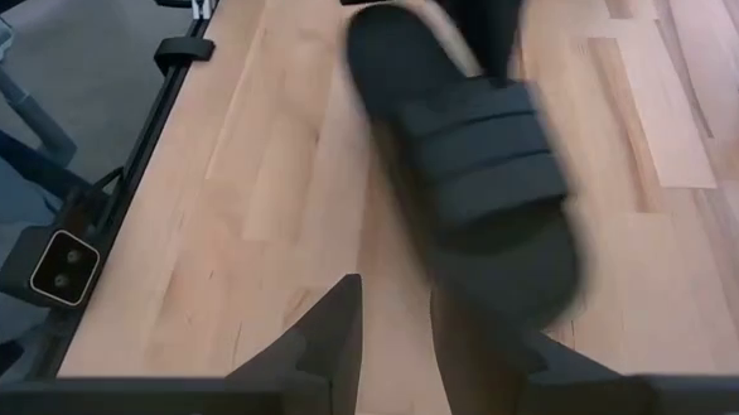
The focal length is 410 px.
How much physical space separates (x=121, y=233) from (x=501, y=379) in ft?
1.112

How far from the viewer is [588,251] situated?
29.8cm

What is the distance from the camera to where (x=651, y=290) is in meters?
0.280

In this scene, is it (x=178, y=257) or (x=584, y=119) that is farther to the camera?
(x=584, y=119)

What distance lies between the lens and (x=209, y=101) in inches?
15.46

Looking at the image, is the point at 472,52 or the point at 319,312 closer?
the point at 319,312

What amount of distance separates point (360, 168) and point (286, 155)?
0.066m

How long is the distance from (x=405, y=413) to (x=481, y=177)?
15.1cm

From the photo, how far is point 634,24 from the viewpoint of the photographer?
1.371ft

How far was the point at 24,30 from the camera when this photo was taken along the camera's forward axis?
69.30 inches

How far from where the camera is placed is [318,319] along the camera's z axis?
0.076 m

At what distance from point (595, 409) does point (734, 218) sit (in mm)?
357

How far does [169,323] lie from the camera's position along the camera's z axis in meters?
0.283

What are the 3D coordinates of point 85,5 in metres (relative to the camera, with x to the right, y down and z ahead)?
(-1.287, -0.913, 1.828)

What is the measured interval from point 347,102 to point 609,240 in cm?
24.6

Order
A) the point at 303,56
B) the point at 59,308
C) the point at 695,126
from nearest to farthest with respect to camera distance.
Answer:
the point at 59,308 → the point at 695,126 → the point at 303,56

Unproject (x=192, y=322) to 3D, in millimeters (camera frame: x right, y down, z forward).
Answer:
(-125, 81, 283)

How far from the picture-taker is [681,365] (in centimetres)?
25.5

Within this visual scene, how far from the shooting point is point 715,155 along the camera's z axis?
0.334 metres

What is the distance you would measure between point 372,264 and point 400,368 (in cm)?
7.5

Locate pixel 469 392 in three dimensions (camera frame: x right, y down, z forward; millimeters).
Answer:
(20, 36, 79)

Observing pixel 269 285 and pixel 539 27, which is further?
pixel 539 27

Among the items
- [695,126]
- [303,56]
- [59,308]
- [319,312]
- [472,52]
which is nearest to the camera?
[319,312]
